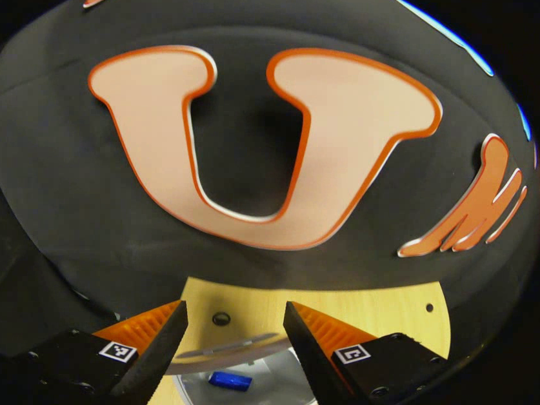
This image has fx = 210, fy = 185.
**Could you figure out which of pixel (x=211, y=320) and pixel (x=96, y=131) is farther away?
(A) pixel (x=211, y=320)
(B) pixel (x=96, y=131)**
A

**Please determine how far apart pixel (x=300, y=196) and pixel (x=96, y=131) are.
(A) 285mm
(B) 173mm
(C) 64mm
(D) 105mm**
A

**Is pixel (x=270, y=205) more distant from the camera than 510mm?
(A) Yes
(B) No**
B

